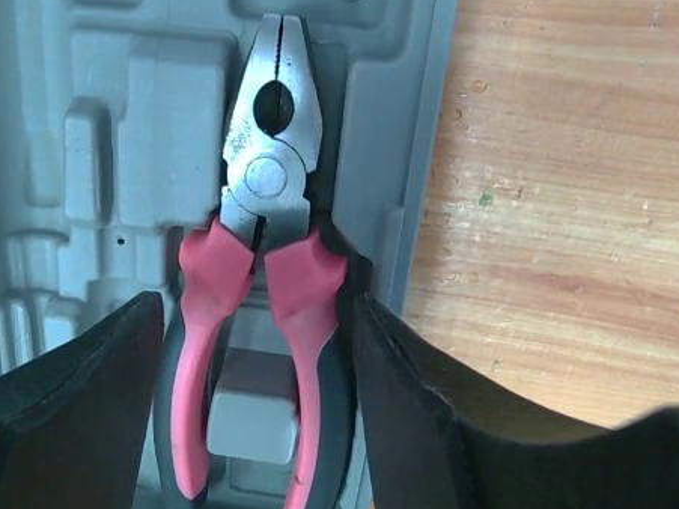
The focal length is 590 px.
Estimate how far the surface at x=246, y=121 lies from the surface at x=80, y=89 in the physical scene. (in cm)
4.7 cm.

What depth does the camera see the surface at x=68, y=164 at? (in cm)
14.8 cm.

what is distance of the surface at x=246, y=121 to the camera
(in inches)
5.5 in.

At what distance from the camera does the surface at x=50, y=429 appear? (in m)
0.076 m.

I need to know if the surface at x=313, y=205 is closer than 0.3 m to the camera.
Yes.

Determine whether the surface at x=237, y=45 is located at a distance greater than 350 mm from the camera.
No.

